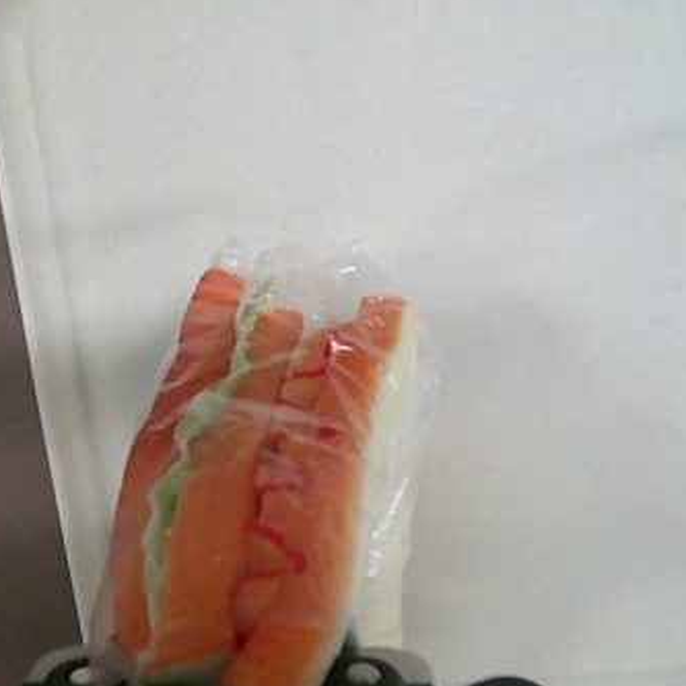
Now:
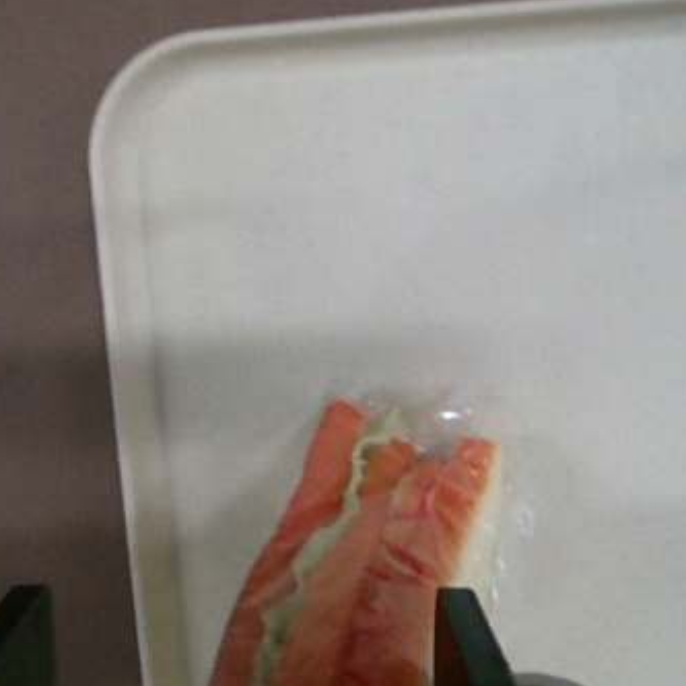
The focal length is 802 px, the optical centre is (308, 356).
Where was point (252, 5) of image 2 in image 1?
out of view
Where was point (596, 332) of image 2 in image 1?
[479, 193]
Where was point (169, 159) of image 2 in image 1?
[54, 49]
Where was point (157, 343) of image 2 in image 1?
[58, 233]
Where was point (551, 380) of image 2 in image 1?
[439, 243]
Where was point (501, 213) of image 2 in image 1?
[380, 81]
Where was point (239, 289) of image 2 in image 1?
[133, 175]
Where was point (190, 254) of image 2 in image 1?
[82, 143]
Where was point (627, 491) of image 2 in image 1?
[519, 347]
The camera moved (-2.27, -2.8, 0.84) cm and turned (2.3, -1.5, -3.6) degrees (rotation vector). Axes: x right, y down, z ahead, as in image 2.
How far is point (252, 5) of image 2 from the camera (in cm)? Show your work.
Match in image 1: out of view, so can't triangulate
Depth ≈ 22.6 cm
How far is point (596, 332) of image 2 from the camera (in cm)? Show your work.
Match in image 1: (479, 193)
Lens distortion: small
With the camera's turn undone = (479, 193) rotated by (-2.3, 1.5, 3.6) degrees = (509, 237)
Parallax in y = 237 − 332 = -95 px
Pixels from centre = 237 − 356 = -119 px
Depth = (focal length × move down − pixels from centre × move ahead) ÷ parallax = (802 × (-2.8) − (-119) × 0.84) ÷ (-95) = (-2245.6 − (-99.96)) ÷ (-95) = -2145.64 ÷ (-95) = 22.6 cm
